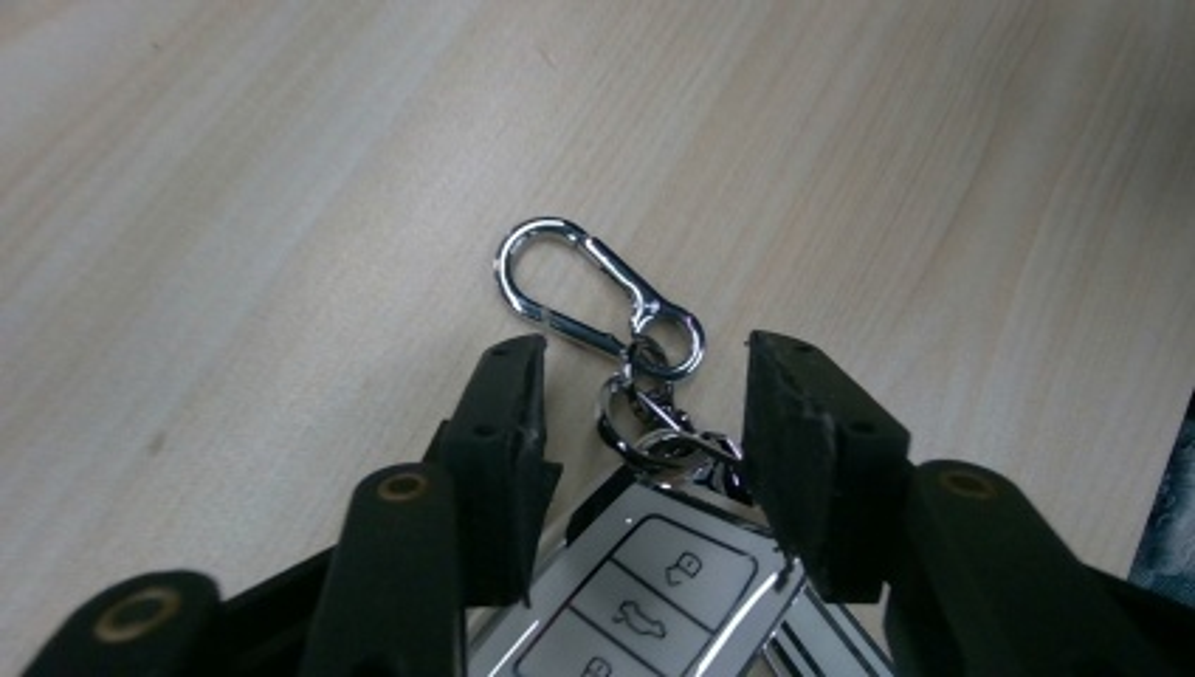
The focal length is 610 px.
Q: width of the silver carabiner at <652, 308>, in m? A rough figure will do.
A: About 0.02m
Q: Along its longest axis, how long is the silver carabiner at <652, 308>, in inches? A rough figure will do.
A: About 2in
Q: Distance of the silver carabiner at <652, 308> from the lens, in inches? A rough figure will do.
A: About 5in
